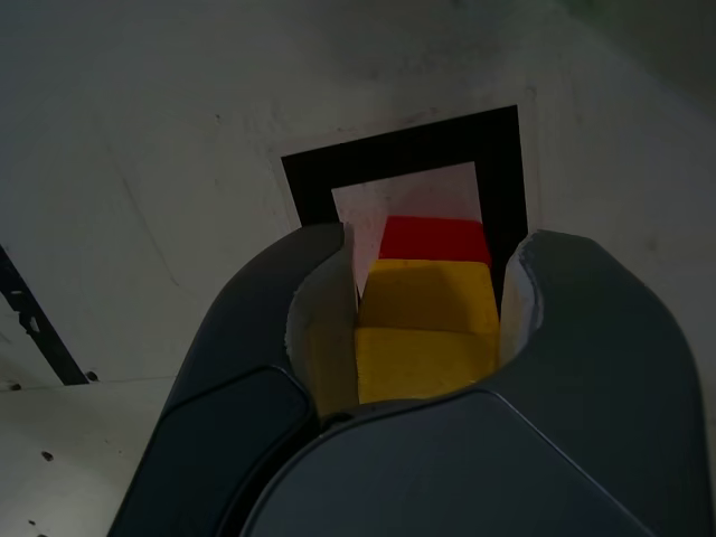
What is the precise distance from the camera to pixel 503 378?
6.5cm

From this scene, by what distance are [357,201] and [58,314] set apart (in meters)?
0.191

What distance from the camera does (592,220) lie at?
0.588 feet

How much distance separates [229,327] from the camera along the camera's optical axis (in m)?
0.084

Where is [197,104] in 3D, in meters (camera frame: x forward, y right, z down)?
(0.183, -0.066, -0.069)

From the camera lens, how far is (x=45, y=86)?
190 mm

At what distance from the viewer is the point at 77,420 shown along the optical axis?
29.3 centimetres

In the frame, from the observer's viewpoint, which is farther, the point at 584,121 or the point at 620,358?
the point at 584,121

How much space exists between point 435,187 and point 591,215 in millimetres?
65

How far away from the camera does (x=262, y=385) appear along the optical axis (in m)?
0.072

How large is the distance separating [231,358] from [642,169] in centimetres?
17.0

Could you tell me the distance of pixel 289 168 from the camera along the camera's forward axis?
19.0 cm

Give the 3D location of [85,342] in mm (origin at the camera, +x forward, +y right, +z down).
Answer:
(258, -160, 44)

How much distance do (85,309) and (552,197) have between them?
24.9cm

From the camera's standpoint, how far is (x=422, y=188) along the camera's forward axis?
0.605ft

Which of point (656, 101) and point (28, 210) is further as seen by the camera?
point (28, 210)

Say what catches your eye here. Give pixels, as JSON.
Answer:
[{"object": "yellow cube", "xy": [425, 336]}]

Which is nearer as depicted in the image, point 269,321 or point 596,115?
point 269,321
